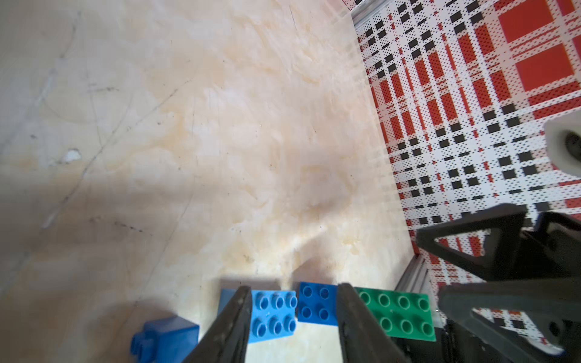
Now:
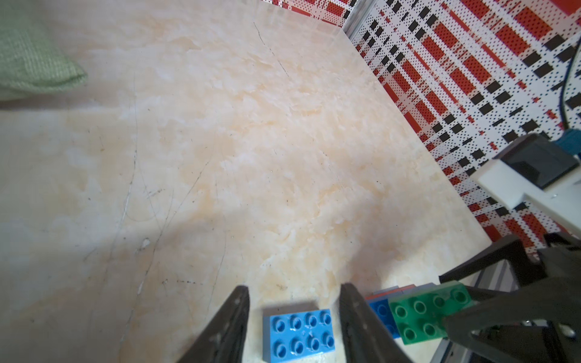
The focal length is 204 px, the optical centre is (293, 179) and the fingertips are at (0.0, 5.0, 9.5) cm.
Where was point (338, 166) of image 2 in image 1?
[323, 147]
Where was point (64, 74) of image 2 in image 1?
out of view
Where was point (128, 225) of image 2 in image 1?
[45, 118]
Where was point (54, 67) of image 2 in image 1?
out of view
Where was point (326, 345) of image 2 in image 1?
[287, 329]
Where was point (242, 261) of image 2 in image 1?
[209, 218]
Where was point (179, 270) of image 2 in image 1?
[121, 210]
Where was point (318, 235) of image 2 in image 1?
[294, 212]
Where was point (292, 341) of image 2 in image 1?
[255, 322]
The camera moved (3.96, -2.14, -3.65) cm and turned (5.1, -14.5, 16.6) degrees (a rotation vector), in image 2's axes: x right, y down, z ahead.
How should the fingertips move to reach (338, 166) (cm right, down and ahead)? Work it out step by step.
In image 1: (323, 147)
Lens distortion: small
Without the rotation = (323, 147) rotated by (-5.1, 14.5, -16.6) degrees = (369, 148)
Parallax in x = 369 − 338 = 31 px
Pixels from centre = 369 − 293 = 76 px
Depth = (focal length × move right − pixels from centre × move ahead) / parallax = (204 × 3.96 − 76 × (-3.65)) / 31 = (807.84 − (-277.4)) / 31 = 1085.24 / 31 = 35.0 cm
Right of the camera = (x − centre x) × depth / focal length = (338 − 293) × 35.0 / 204 = 7.7 cm
Down from the camera = (y − centre y) × depth / focal length = (166 − 179) × 35.0 / 204 = -2.2 cm
Offset = (right, down, depth) − fingertips = (7.7, -2.2, 35.0) − (0.0, 5.0, 9.5) = (7.7, -7.2, 25.5) cm
Between the fingers? no
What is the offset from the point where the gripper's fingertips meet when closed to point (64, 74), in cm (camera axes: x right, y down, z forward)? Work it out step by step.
In image 1: out of view, so can't triangulate
Depth ≈ 12.5 cm
Right of the camera ≈ -14.1 cm
Down from the camera ≈ -6.0 cm
Offset = (right, down, depth) − fingertips = (-14.1, -6.0, 12.5) − (0.0, 5.0, 9.5) = (-14.1, -11.0, 3.0) cm
Between the fingers? no
